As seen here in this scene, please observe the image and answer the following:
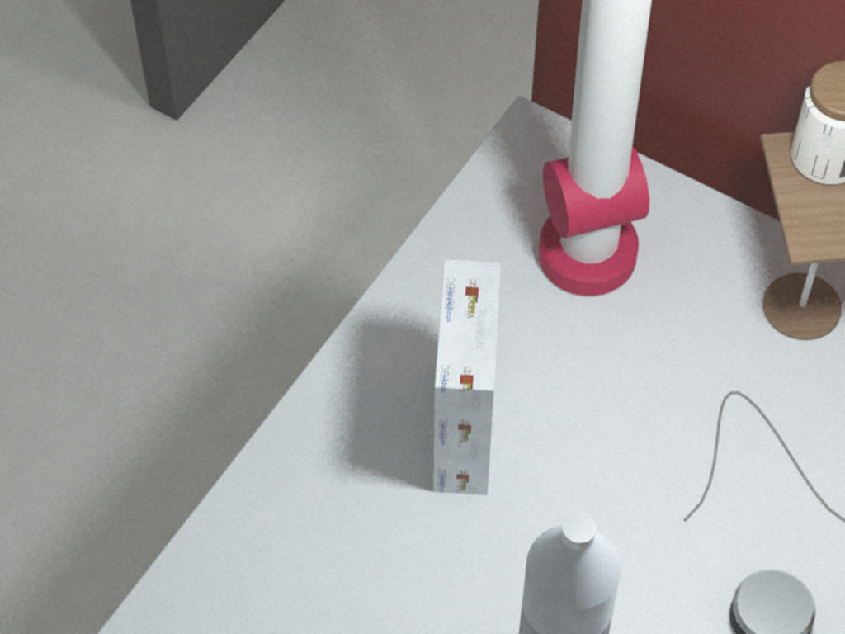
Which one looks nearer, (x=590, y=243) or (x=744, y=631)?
(x=744, y=631)

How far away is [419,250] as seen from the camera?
2.273 metres

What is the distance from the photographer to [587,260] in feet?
7.269

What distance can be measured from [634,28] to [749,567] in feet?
1.915

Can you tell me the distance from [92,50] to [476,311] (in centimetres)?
153.1

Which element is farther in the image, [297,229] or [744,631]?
[297,229]

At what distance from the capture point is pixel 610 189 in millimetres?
2108

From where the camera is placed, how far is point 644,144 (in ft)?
7.967

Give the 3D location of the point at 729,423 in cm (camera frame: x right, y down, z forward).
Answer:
(34.0, 11.8, 214.6)

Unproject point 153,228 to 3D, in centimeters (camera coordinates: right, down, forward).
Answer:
(-42.8, -14.1, 308.9)

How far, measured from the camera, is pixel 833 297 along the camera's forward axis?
87.71 inches

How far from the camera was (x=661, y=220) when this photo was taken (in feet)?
7.539

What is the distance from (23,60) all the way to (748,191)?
1427mm

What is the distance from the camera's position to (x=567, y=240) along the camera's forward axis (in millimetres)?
2209

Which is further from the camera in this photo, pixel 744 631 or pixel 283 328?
pixel 283 328

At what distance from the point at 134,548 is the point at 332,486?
762mm

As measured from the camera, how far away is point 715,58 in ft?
7.329

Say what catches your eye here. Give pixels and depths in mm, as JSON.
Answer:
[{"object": "bottle", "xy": [570, 580], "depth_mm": 1755}, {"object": "can", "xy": [772, 604], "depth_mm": 1988}]
